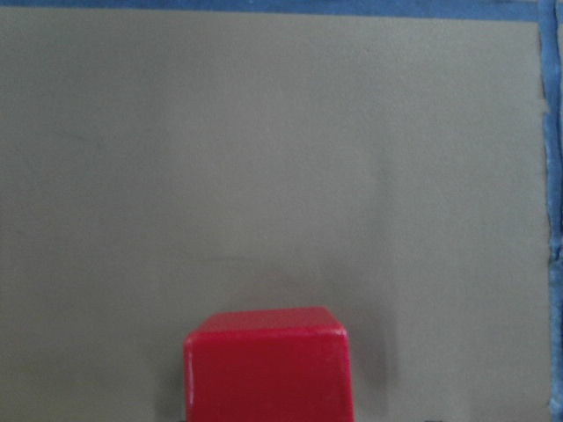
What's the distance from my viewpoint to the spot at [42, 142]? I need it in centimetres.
18.1 centimetres

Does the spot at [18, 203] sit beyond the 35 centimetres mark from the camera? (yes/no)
No

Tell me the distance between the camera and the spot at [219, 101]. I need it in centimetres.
18.3 centimetres

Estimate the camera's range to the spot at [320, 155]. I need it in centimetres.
18.1 centimetres

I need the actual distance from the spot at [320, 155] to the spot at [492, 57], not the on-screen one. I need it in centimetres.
9.1 centimetres

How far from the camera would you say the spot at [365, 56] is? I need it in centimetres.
18.5 centimetres

